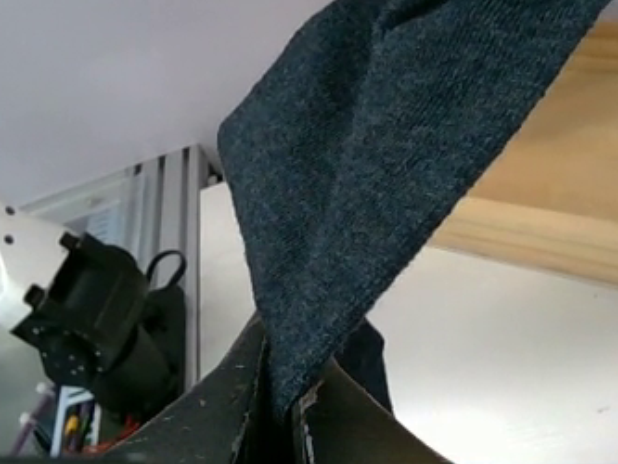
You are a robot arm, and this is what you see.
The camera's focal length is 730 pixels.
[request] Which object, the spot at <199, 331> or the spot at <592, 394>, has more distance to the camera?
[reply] the spot at <199, 331>
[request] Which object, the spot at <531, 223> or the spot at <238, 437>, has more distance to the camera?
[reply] the spot at <531, 223>
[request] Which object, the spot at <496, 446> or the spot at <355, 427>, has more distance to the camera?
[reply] the spot at <496, 446>
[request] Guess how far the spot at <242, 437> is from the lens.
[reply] approximately 8.4 centimeters
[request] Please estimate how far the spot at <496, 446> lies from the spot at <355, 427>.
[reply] approximately 40.1 centimeters
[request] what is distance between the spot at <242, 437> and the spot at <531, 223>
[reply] approximately 44.8 centimeters
